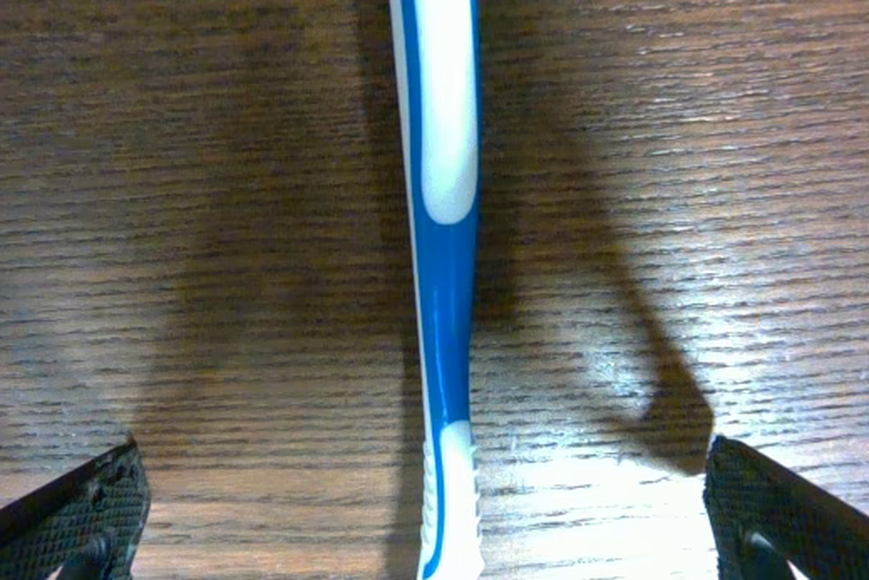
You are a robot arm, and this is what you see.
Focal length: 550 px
### Is the toothbrush less than 0.2 meters away from the gripper tips or not?
Yes.

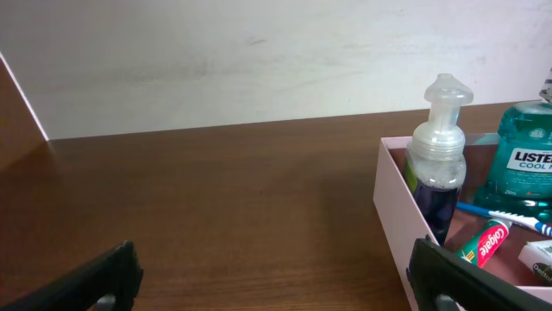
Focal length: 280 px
### Is the blue toothbrush less than 0.1 meters away from the gripper tips or not?
No.

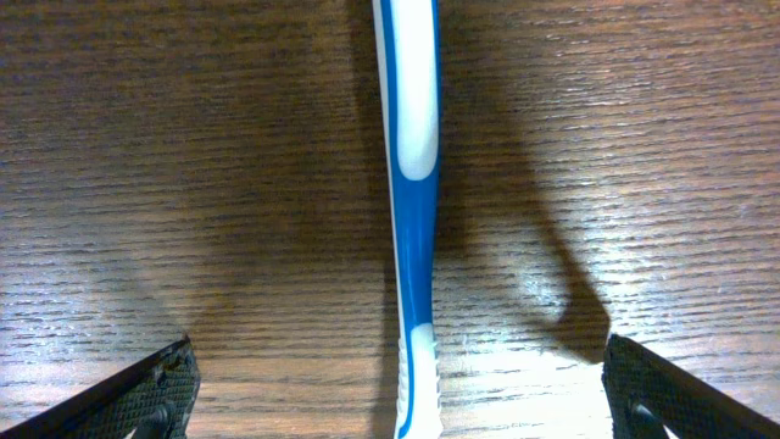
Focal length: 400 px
### Is the toothbrush less than 0.12 meters away from the gripper tips or not?
Yes.

